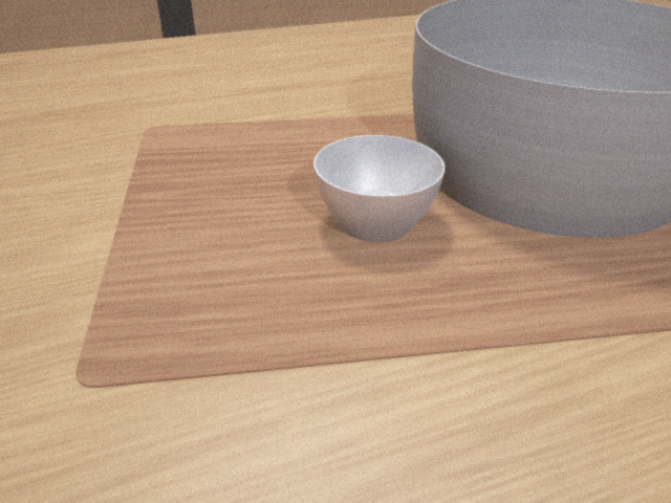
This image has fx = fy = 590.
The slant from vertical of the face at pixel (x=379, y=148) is 11°.
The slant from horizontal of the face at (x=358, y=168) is 69°.
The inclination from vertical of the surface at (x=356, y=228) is 28°.
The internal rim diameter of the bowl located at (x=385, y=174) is 86 millimetres.
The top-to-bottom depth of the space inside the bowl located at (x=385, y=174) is 39 millimetres.
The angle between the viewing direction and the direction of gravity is 54°.
